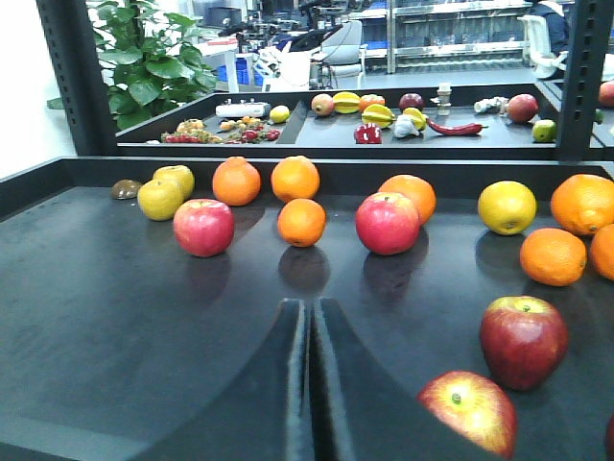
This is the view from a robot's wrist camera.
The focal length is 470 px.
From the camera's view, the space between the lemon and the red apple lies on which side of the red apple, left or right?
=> right
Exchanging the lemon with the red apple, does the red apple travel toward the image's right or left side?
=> right
